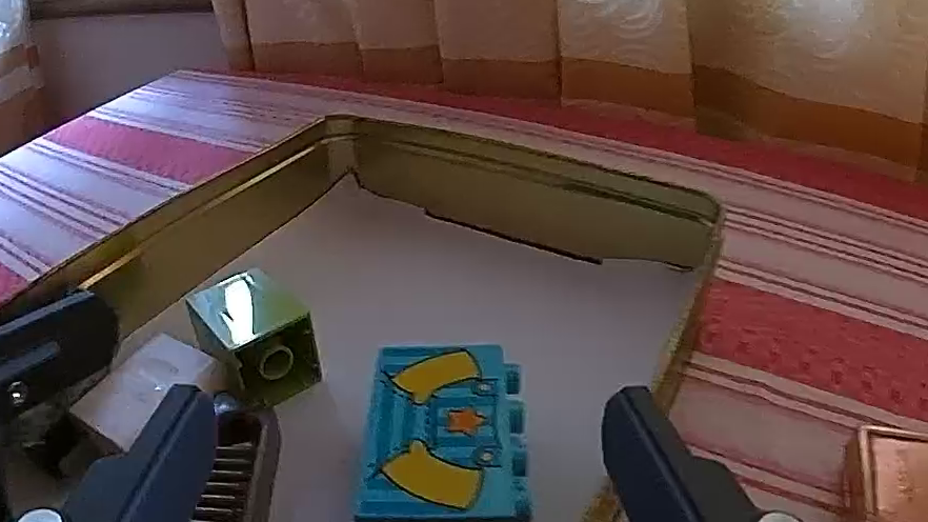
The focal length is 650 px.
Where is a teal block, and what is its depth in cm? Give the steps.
Position in the image: (447, 447)
Edges: (360, 460), (526, 449)
Apparent size = √((526 - 360)² + (460 - 449)²) = 166 px
True size ≈ 4.2 cm
Depth = focal length · true size / apparent size = 650 · 4.2 / 166 = 16.4 cm
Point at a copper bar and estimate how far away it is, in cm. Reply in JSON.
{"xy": [910, 489], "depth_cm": 13.9}
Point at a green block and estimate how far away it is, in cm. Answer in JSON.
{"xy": [258, 332], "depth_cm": 20.5}
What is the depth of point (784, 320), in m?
0.239
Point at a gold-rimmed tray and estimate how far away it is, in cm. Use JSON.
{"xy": [505, 184], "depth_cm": 28.9}
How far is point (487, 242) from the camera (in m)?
0.296
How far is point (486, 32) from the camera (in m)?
0.442
